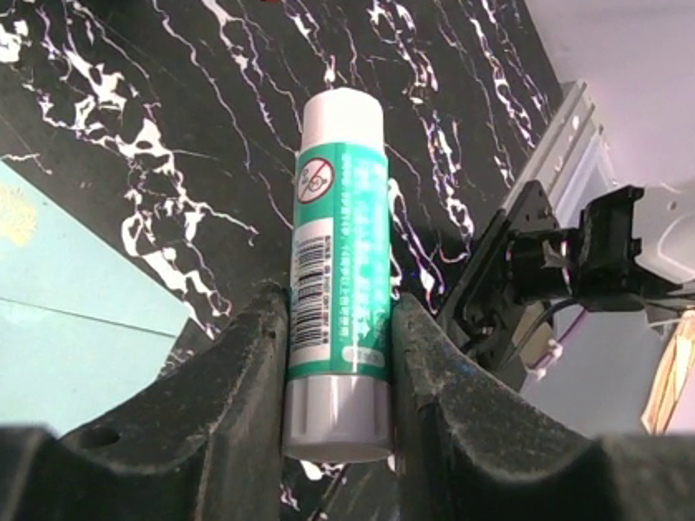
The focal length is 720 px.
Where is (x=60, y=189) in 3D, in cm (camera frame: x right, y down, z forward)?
(-13.8, -3.4, 34.3)

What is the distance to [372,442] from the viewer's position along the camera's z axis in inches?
4.77

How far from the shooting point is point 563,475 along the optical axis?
4.2 cm

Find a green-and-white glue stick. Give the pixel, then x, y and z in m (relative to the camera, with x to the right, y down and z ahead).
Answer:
[342,258], at (-0.001, -0.001, 0.132)

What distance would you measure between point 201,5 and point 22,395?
23.9cm

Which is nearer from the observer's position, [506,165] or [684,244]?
[684,244]

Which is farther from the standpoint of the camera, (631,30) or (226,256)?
(631,30)

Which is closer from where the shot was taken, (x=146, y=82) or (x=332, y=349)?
(x=332, y=349)

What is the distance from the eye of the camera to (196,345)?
1.301 ft

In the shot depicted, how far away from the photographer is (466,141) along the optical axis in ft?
2.053

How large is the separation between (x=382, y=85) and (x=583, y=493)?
522mm

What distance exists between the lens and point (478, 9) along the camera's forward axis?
666mm

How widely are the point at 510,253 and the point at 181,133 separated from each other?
13.37 inches

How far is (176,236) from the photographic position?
391mm

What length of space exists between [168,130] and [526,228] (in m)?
0.390

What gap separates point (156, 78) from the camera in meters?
0.389

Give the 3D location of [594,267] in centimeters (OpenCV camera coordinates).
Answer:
(19.3, 0.5, 56.1)

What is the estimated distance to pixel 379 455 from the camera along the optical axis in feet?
0.417
